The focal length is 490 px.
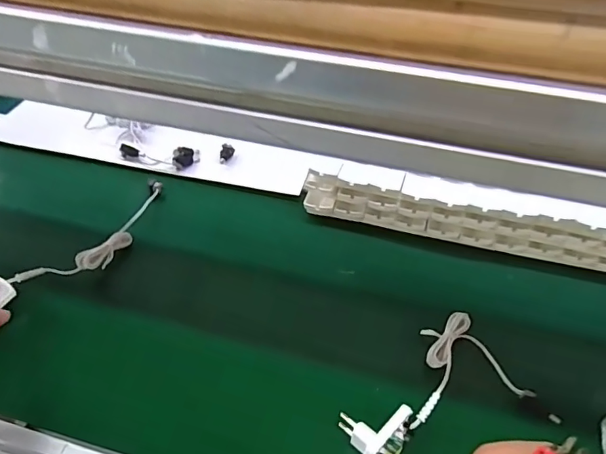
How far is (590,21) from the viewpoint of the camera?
107 millimetres

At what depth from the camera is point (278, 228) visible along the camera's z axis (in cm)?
70.1

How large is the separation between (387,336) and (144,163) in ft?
1.41

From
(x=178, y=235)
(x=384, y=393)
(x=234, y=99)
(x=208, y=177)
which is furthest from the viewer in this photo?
(x=208, y=177)

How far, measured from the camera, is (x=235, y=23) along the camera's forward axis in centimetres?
12.5

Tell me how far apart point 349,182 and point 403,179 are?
68mm

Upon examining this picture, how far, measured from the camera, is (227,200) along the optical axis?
0.72 metres

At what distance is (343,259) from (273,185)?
5.87 inches

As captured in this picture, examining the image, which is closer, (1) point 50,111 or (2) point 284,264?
(2) point 284,264

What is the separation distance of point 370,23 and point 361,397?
17.36 inches

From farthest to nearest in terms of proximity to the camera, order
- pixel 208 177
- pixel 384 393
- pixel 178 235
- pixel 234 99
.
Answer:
pixel 208 177 → pixel 178 235 → pixel 384 393 → pixel 234 99

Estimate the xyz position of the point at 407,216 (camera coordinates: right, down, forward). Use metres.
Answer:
(0.132, -0.012, 0.625)

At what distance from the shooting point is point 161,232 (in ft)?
2.15

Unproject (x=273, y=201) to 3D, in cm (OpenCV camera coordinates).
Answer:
(-4.4, -3.7, 72.9)

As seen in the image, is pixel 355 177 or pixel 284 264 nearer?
pixel 355 177

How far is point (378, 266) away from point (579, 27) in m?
0.60

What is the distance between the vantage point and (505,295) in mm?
639

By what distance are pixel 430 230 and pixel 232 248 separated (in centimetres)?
26.5

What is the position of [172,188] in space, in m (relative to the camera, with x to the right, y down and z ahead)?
(-0.189, -0.055, 0.709)

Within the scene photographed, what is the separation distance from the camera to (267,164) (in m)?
0.73

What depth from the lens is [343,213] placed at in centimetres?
64.5

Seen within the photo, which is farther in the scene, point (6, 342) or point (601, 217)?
point (601, 217)

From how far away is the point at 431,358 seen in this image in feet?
1.62
